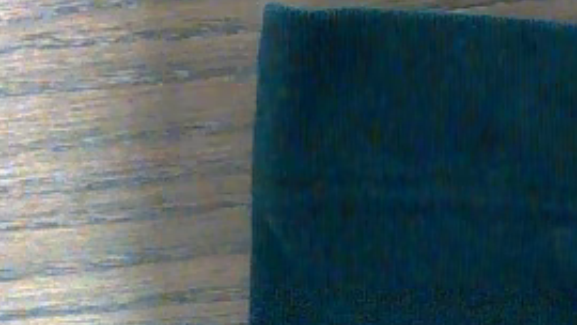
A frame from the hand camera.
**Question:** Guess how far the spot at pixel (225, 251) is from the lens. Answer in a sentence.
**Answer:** The distance between the lens and the spot at pixel (225, 251) is 10.5 centimetres.

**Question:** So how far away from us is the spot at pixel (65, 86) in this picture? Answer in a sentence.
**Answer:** The camera is separated from the spot at pixel (65, 86) by 10.8 centimetres.

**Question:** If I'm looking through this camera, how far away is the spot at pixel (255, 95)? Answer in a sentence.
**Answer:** The camera is separated from the spot at pixel (255, 95) by 10.1 centimetres.

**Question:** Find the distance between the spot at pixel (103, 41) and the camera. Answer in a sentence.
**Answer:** By my estimate, the spot at pixel (103, 41) is 10.5 centimetres from the camera.

